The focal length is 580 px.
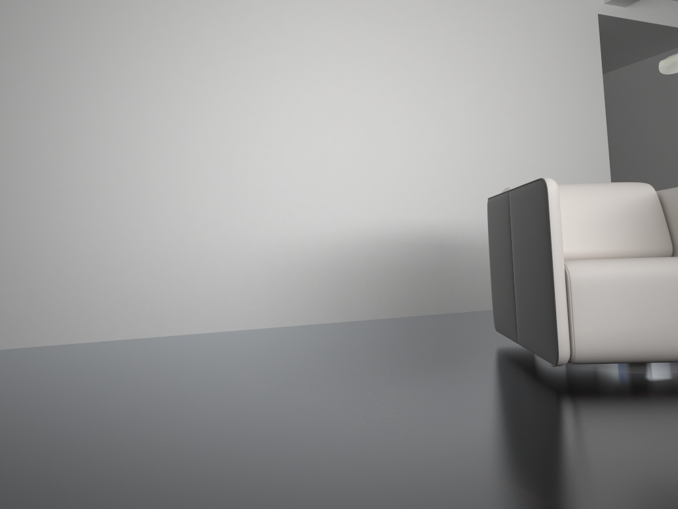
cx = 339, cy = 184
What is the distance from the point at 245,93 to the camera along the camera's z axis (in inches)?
137

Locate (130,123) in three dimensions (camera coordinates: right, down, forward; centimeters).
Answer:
(-115, -33, 321)

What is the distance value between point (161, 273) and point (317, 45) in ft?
5.51

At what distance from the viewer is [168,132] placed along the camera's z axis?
3.28 m

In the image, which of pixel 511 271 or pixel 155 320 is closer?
pixel 511 271

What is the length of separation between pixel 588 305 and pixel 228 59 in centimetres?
245

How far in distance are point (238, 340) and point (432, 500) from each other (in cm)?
204

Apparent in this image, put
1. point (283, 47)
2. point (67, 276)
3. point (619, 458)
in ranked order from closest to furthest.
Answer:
point (619, 458)
point (67, 276)
point (283, 47)

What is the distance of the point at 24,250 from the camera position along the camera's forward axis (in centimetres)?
294

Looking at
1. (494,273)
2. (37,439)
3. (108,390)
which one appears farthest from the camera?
(494,273)

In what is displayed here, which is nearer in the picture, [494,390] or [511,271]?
[494,390]

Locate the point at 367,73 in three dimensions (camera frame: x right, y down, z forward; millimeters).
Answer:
(189, -723, 3817)

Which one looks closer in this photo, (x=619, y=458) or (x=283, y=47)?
(x=619, y=458)

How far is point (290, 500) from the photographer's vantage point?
1037mm

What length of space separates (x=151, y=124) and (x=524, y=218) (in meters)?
2.11

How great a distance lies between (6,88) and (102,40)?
0.54 m

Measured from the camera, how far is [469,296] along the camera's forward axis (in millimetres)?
3923

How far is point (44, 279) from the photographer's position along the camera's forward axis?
2963 mm

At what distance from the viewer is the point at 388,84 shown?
3.87 m

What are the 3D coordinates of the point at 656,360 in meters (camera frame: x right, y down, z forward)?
(1.00, 0.56, 1.84)

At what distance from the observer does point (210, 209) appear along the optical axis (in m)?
3.32

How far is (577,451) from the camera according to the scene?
4.07ft

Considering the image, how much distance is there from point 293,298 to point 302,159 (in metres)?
0.84
